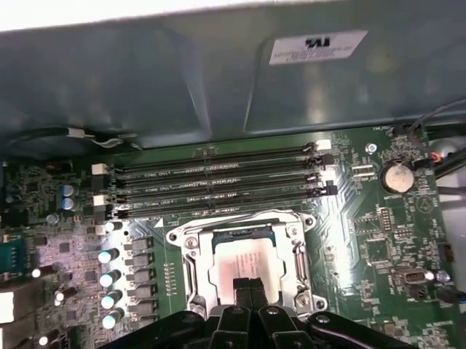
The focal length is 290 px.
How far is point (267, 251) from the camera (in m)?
0.190
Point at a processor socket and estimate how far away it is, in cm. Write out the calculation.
Location: (261, 245)
Opposite edges: (185, 276), (306, 260)
Size in pixels = √((306 − 185)² + (276 − 260)²) = 122 px
Physical size ≈ 8.1 cm
Distance from the camera = focal length × physical size / size in pixels = 290 × 8.1 / 122 = 19.3 cm
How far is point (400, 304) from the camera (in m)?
0.195
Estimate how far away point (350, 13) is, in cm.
8.2
